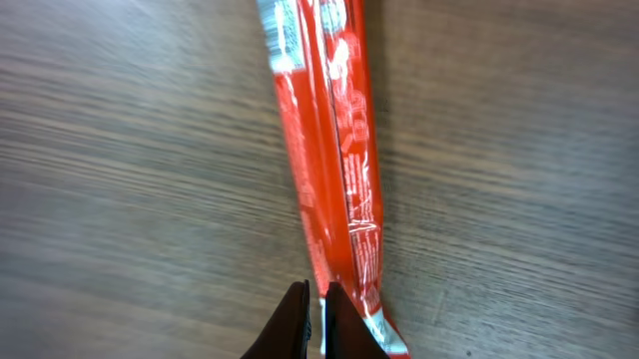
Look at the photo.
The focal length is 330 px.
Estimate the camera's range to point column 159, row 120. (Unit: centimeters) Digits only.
11.4
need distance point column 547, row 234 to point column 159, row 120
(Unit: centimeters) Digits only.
14.3
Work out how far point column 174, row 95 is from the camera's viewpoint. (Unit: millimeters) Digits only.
111
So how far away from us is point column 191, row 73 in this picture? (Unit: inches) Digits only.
4.3
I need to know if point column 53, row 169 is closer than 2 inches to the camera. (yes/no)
no
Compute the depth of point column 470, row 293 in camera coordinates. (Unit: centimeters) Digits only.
12.2
